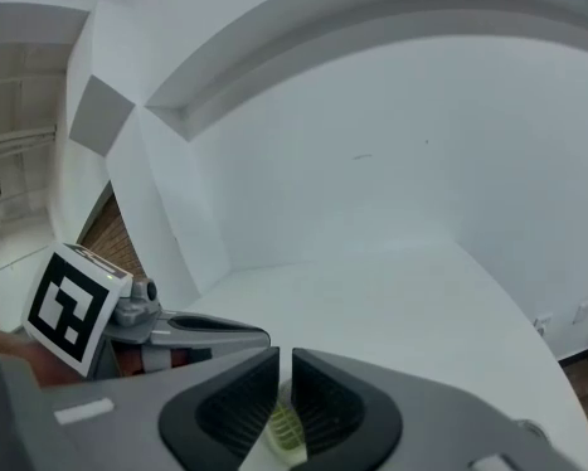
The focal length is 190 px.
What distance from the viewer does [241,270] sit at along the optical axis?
0.755m

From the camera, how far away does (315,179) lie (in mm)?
555

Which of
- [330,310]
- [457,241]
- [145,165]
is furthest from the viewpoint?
[145,165]

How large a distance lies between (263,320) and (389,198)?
45.2 centimetres

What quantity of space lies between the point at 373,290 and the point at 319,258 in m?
0.260

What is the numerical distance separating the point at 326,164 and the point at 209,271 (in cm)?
54.1

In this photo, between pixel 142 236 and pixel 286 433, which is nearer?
pixel 286 433

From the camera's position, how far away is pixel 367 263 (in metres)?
0.511

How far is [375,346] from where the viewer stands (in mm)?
242

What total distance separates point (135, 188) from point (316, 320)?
30.57 inches

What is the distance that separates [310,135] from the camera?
0.521 meters

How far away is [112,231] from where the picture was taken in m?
1.247

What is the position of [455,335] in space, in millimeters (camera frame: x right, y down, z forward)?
(235, 136, 206)

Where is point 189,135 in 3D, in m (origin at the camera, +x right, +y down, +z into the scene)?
(-0.404, -0.405, 0.658)

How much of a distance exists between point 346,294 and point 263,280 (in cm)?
29.2

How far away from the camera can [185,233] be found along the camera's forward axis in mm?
602

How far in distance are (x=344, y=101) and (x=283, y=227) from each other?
1.365 feet

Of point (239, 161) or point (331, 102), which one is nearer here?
point (331, 102)

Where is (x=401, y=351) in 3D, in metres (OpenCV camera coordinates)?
(0.152, 0.159, 0.218)

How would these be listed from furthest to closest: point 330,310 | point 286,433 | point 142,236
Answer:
point 142,236, point 330,310, point 286,433

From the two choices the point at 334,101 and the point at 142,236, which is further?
the point at 142,236

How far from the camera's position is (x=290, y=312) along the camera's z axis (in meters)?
0.389

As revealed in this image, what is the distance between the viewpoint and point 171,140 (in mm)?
600
